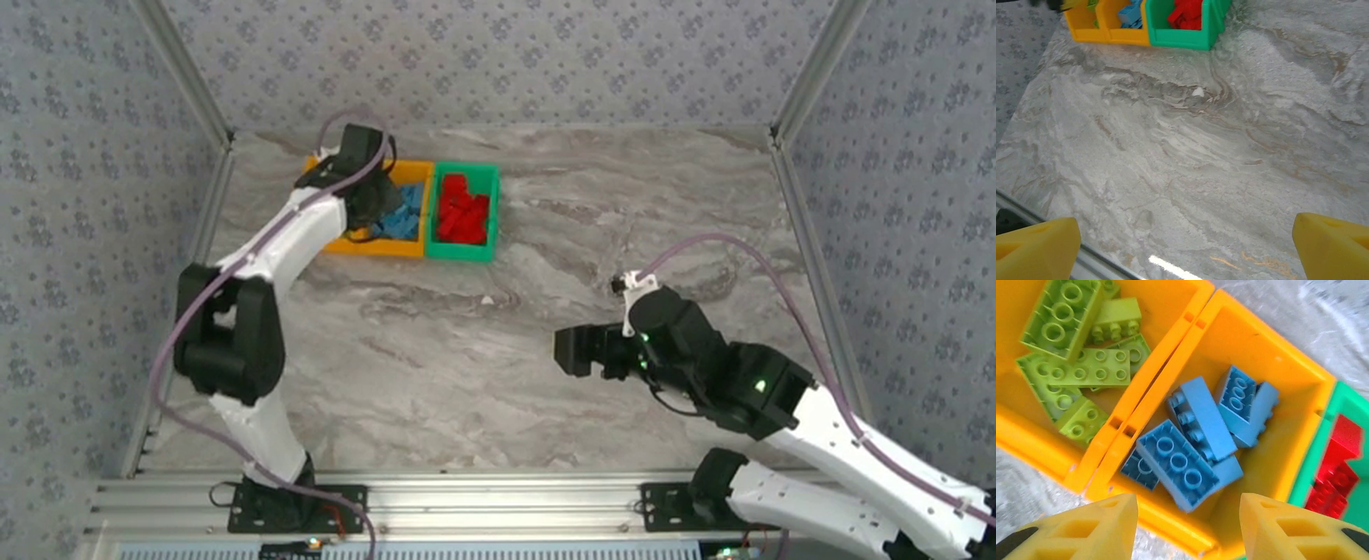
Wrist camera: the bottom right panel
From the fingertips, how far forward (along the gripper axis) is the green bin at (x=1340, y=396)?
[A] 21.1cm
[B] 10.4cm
[B] 10.4cm
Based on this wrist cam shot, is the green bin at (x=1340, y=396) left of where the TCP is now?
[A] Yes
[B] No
[B] No
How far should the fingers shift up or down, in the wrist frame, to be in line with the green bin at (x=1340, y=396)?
Up 1.0cm
